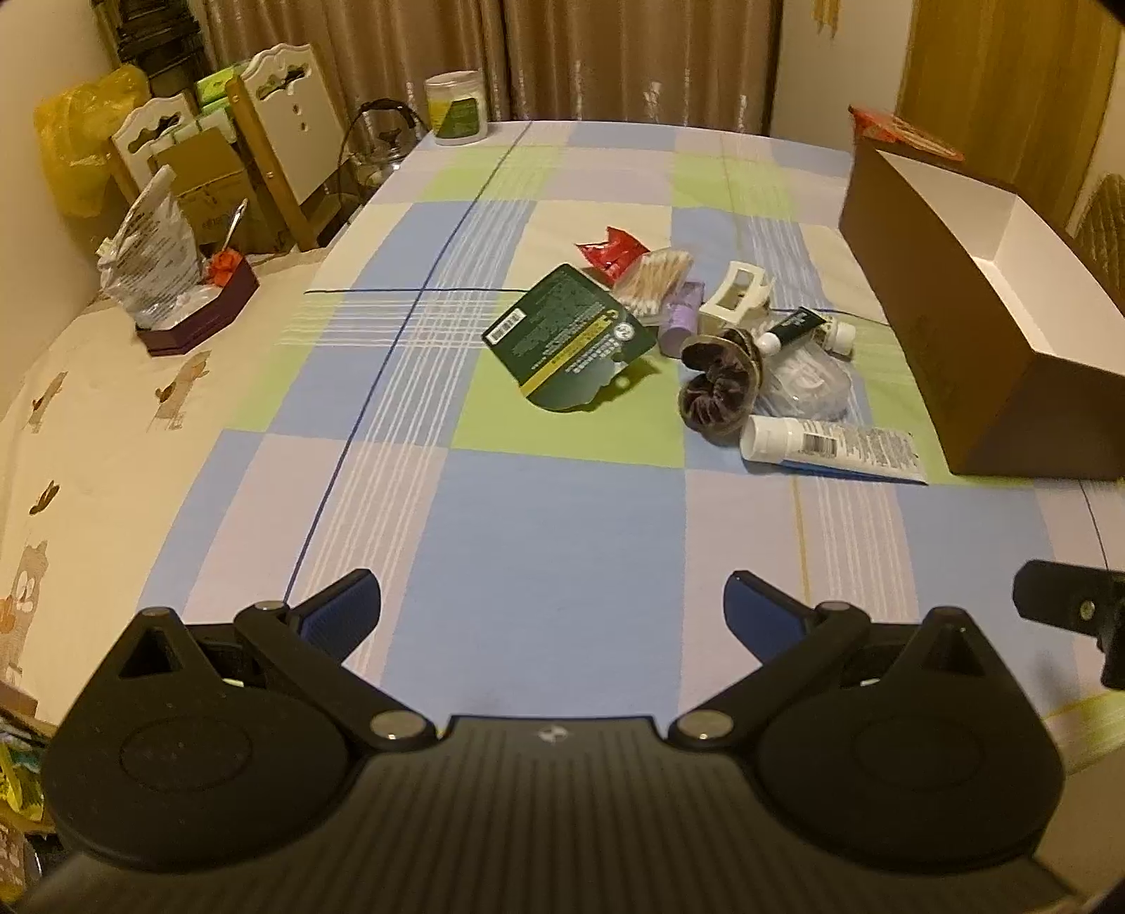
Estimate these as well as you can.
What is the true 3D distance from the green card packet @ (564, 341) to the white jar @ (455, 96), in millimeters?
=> 490 millimeters
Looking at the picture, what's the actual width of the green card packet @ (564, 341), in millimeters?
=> 88 millimeters
